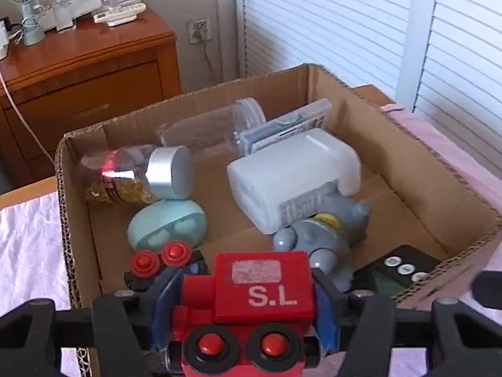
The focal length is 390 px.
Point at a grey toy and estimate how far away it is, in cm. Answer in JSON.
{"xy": [337, 227], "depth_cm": 24.4}
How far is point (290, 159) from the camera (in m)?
0.283
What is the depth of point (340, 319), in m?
0.104
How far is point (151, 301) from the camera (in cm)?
10.9
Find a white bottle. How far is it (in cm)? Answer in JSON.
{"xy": [279, 185], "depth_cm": 26.7}
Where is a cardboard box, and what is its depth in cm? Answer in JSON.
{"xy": [426, 208], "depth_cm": 27.2}
